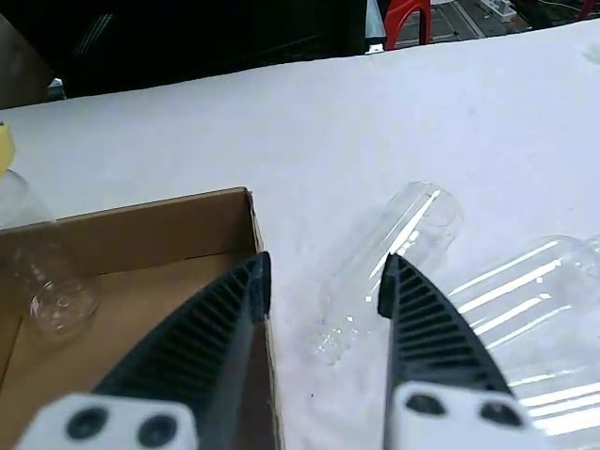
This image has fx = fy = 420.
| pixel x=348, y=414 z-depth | 8.4 inches. |
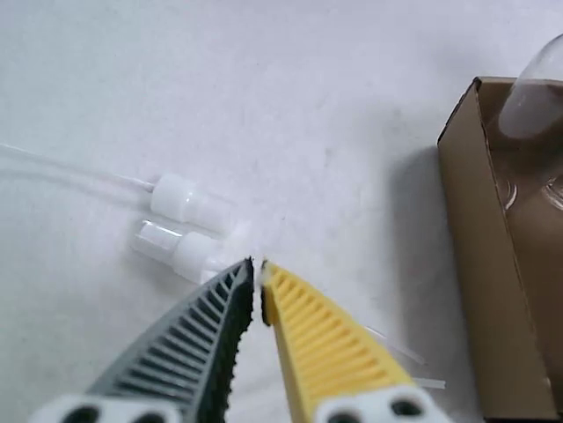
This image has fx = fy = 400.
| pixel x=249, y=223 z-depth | 10.1 inches. |
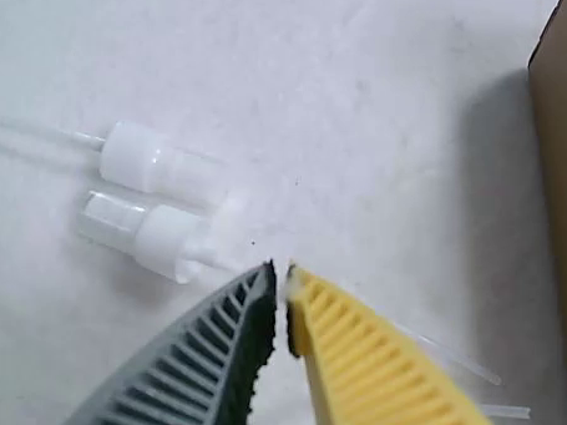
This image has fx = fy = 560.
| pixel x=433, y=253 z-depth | 9.4 inches. |
